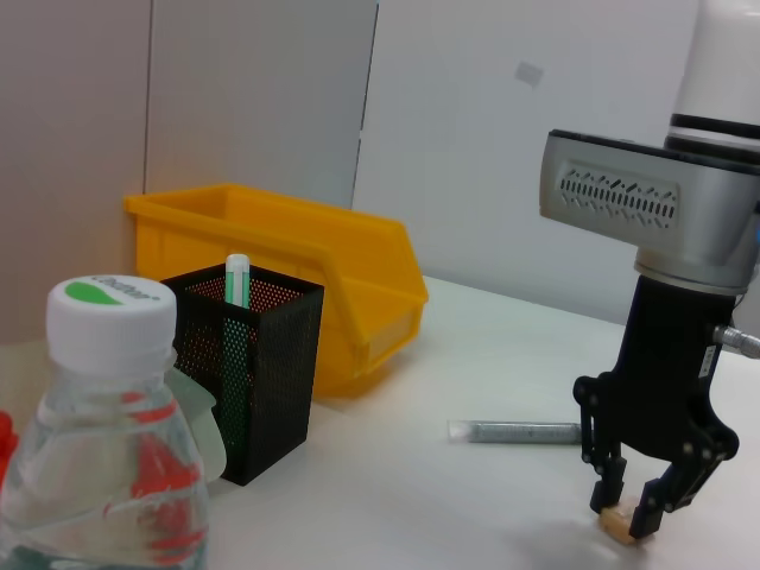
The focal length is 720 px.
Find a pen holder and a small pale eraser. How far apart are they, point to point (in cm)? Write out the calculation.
Pen holder: pixel (252, 355), depth ~ 39.9 cm
Small pale eraser: pixel (615, 519), depth ~ 42.5 cm
Difference in the image plane ~ 23.0 cm
Depth difference = 42.5 - 39.9 = 2.6 cm
Total distance = sqrt(difference in the image plane**2 + depth difference**2) = sqrt(23.0**2 + 2.6**2) = 23.1 cm
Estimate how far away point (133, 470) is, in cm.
19.7
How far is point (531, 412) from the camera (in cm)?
58.0
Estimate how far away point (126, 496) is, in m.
0.197
